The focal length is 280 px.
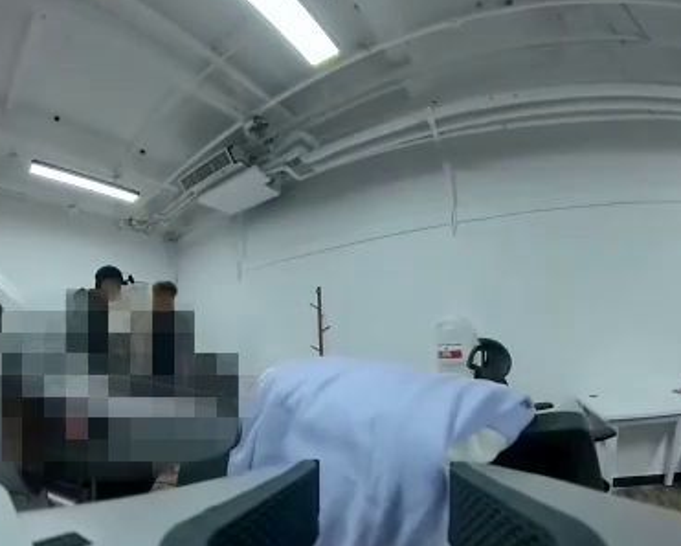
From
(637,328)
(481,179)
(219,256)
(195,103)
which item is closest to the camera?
(637,328)

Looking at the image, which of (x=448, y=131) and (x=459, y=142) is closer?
(x=448, y=131)

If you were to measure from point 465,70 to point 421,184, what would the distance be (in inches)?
43.76

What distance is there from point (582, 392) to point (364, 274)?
1.98 meters

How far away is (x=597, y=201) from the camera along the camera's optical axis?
5.047 ft

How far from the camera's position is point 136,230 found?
374.8 centimetres

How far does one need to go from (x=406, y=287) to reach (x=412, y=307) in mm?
177

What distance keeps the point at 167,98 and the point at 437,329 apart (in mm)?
3181

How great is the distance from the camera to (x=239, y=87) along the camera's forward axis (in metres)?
2.36

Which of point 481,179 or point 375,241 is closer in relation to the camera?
point 481,179

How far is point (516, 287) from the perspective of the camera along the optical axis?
1.76 m

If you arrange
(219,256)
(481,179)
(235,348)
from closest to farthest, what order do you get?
(481,179)
(235,348)
(219,256)

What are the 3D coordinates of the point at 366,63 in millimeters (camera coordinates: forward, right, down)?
(2144, 161, -1794)

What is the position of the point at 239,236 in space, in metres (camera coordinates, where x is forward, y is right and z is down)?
(3.562, -1.294, -0.485)

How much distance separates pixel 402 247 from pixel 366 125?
50.28 inches

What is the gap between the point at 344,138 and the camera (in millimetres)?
2134

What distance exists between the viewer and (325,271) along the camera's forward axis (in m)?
2.70

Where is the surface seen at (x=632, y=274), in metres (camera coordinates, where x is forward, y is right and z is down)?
(1.304, 1.992, -0.080)

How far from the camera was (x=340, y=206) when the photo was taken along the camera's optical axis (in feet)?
9.08

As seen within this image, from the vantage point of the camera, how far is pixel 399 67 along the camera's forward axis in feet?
6.98

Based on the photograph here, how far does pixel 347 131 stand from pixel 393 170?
24.12 inches

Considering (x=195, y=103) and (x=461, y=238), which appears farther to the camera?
(x=195, y=103)

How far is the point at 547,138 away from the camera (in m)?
1.83
